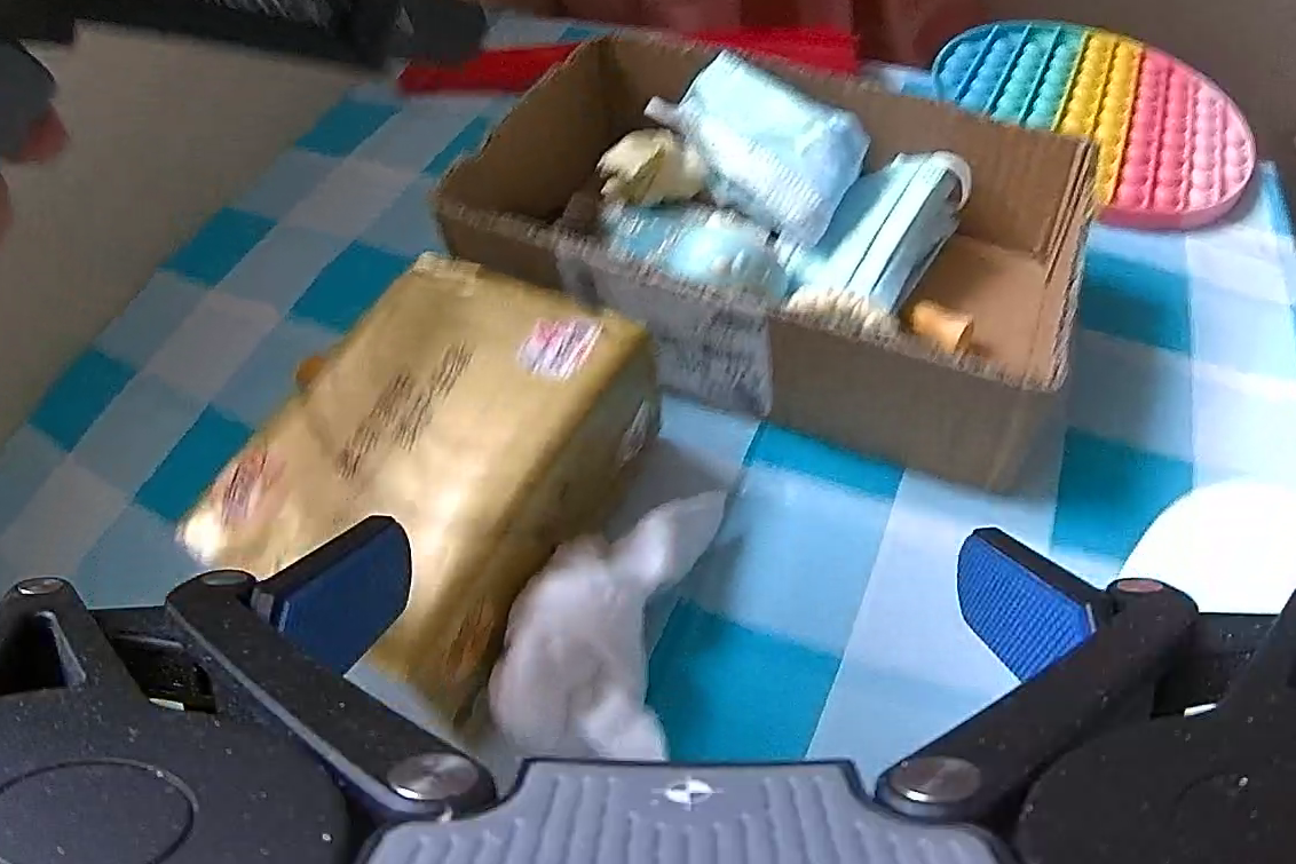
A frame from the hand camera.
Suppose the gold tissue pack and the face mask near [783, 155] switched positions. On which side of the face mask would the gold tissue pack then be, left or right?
right
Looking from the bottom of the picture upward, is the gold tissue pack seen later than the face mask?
no
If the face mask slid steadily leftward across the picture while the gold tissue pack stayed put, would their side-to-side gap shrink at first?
yes
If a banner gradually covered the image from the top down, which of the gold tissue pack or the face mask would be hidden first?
the face mask
